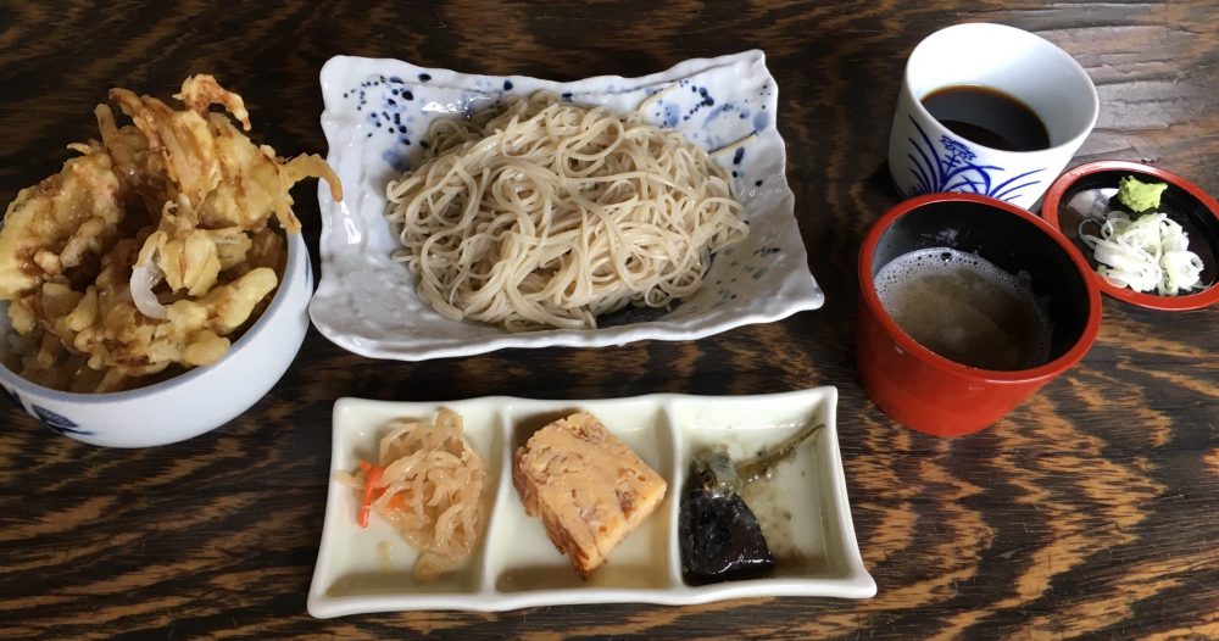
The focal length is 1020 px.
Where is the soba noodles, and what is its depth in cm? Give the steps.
Position in the image: (558, 215)
Endpoints: (390, 219), (741, 210)
Span in the image = sqrt((741 - 390)**2 + (219 - 210)**2) = 351 px
Actual span ~ 16.1 cm
Distance from the camera = focal length * actual span / span in the image = 1020 * 16.1 / 351 = 46.8 cm
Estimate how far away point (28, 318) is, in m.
0.364
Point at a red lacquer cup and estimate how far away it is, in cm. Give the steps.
Position in the image: (946, 379)
Endpoints: (888, 413), (1041, 221)
Span in the image = sqrt((1041 - 888)**2 + (413 - 221)**2) = 246 px
Actual span ~ 9.6 cm
Distance from the camera = focal length * actual span / span in the image = 1020 * 9.6 / 246 = 39.8 cm
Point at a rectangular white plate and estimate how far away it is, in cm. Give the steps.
Position in the image: (640, 553)
Endpoints: (323, 534), (845, 490)
Span in the image = sqrt((845 - 323)**2 + (534 - 490)**2) = 524 px
Actual span ~ 19.5 cm
Distance from the camera = focal length * actual span / span in the image = 1020 * 19.5 / 524 = 38.0 cm
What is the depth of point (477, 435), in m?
0.403
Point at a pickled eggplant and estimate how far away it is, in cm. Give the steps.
Position in the image: (727, 516)
Endpoints: (701, 583), (806, 427)
Span in the image = sqrt((806 - 701)**2 + (583 - 427)**2) = 188 px
Actual span ~ 6.9 cm
Distance from the camera = focal length * actual span / span in the image = 1020 * 6.9 / 188 = 37.4 cm
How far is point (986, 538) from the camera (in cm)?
38.7
